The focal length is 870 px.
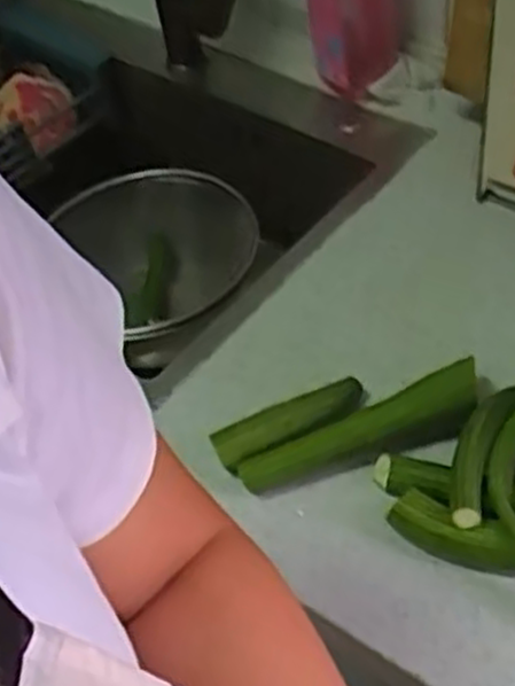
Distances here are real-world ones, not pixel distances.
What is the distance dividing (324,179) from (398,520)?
498 millimetres

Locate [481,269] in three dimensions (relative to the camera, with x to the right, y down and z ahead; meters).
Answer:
(0.210, -0.069, 0.810)

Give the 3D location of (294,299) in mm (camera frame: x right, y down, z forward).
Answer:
(35, -38, 800)

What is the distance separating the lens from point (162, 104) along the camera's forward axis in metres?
1.111

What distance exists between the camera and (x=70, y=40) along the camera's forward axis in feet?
3.845

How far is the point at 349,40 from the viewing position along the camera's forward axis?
3.129 feet

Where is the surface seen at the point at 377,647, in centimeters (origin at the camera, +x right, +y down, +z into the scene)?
(8.2, 20.7, 57.2)

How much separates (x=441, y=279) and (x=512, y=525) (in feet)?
0.930

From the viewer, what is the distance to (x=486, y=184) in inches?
33.26

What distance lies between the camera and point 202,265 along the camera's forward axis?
3.596 ft

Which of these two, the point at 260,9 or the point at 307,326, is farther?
the point at 260,9

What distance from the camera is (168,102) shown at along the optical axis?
1103mm

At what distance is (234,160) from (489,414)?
55.5cm

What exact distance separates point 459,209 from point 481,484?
0.362 meters

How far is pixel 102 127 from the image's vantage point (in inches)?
45.93

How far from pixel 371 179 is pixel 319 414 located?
0.343 metres

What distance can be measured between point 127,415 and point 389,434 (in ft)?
1.208

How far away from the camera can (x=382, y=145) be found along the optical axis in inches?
38.67

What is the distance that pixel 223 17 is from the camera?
1.013 m
